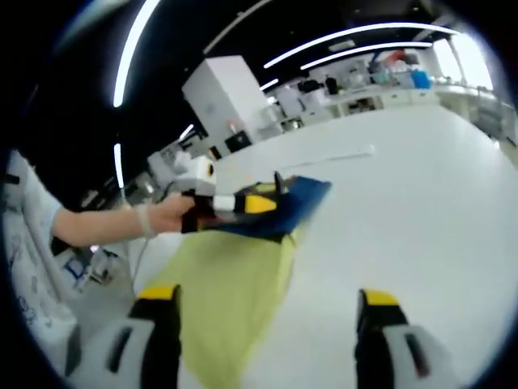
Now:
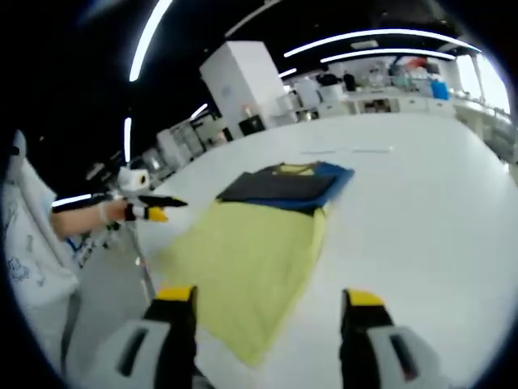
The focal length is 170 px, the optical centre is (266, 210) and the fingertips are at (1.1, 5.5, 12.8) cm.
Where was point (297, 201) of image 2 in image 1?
[268, 225]
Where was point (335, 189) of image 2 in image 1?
[309, 206]
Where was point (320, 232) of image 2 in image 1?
[288, 261]
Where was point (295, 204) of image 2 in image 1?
[266, 229]
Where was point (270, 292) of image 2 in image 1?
[240, 323]
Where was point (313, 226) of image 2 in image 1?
[281, 254]
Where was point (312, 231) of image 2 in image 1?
[279, 259]
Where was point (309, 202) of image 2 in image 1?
[280, 225]
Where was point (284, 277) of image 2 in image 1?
[253, 308]
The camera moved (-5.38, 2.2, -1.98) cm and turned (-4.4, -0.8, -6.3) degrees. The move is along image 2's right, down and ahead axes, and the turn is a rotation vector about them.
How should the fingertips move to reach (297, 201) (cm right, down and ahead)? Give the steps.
Same point in image 1: (268, 225)
Lens distortion: small
Without the rotation = (268, 225) rotated by (4.4, 0.8, 6.3) degrees = (269, 212)
Parallax in x = 269 − 297 = -28 px
Pixels from centre = 269 − 266 = 3 px
Depth = (focal length × move right − pixels from centre × move ahead) ÷ parallax = (170 × (-5.38) − 3 × (-1.98)) ÷ (-28) = (-914.6 − (-5.94)) ÷ (-28) = -908.66 ÷ (-28) = 32.5 cm
Right of the camera = (x − centre x) × depth ÷ focal length = (297 − 266) × 32.5 ÷ 170 = 5.9 cm
Down from the camera = (y − centre y) × depth ÷ focal length = (201 − 210) × 32.5 ÷ 170 = -1.7 cm
From the fingertips = (right, down, depth) − fingertips = (5.9, -1.7, 32.5) − (1.1, 5.5, 12.8) = (4.8, -7.2, 19.7) cm
Between the fingers? no
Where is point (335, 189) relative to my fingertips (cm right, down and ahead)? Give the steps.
Same point in image 1: (309, 206)
Lens distortion: too large to triangulate
Estimated depth ≈ 29.5 cm
Right of the camera ≈ 12.8 cm
Down from the camera ≈ -3.9 cm
From the fingertips = (right, down, depth) − fingertips = (12.8, -3.9, 29.5) − (1.1, 5.5, 12.8) = (11.7, -9.4, 16.7) cm
Between the fingers? no
